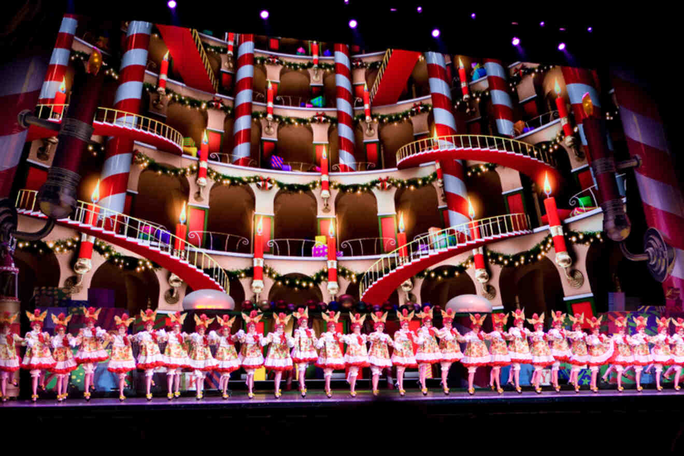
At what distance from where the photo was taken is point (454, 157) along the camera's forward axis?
15375mm

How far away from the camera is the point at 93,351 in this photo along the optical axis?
275 inches

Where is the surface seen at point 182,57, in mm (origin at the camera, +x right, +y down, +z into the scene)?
(-5966, -6403, 17641)

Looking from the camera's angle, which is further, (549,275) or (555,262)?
(549,275)

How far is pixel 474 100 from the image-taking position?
722 inches

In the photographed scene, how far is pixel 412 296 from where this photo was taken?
15953mm

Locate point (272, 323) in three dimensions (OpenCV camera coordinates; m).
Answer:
(-1.78, 2.47, 12.16)

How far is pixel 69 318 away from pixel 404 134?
636 inches

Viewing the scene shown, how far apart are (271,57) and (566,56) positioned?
16.0 meters

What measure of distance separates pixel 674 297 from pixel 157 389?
9.06m

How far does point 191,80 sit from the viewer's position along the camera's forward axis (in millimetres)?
18859

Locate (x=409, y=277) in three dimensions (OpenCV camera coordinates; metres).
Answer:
(2.10, 1.56, 14.77)

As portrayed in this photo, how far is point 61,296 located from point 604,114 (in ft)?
46.1

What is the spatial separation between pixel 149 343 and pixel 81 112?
11.6 feet

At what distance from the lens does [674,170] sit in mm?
6484

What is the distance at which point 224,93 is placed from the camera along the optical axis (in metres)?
20.4

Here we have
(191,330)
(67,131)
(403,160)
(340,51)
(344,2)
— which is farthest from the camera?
(340,51)

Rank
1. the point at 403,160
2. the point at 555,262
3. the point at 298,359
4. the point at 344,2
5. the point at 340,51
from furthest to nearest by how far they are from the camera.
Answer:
the point at 340,51, the point at 403,160, the point at 555,262, the point at 298,359, the point at 344,2

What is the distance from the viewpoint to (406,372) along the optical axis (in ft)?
34.8

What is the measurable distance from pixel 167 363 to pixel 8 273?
2.44m

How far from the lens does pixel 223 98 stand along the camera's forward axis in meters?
19.2

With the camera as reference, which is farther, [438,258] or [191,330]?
[438,258]

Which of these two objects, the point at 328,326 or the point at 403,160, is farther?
the point at 403,160
